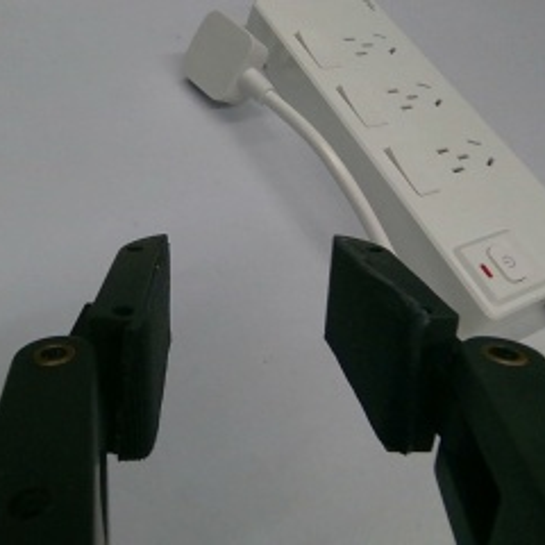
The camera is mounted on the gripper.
> A box must be placed so both the plug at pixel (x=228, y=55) and the power strip are to its left in the image. Which one should it sit just beside, the power strip or the plug?
The power strip
> In pixel coordinates, is x of the plug minus x of the power strip negative or positive?
Negative
